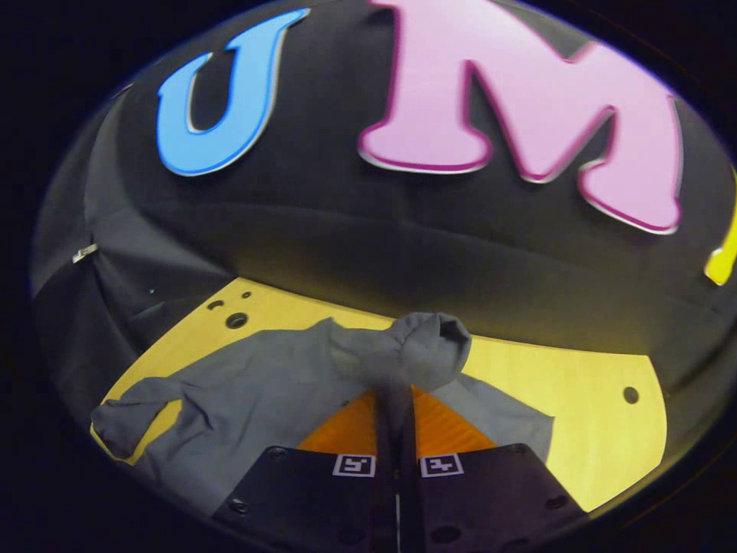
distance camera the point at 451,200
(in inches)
9.3
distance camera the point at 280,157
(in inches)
10.2
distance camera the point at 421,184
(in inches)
9.2
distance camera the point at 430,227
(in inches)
10.7
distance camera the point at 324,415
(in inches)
11.5
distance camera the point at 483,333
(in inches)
16.2
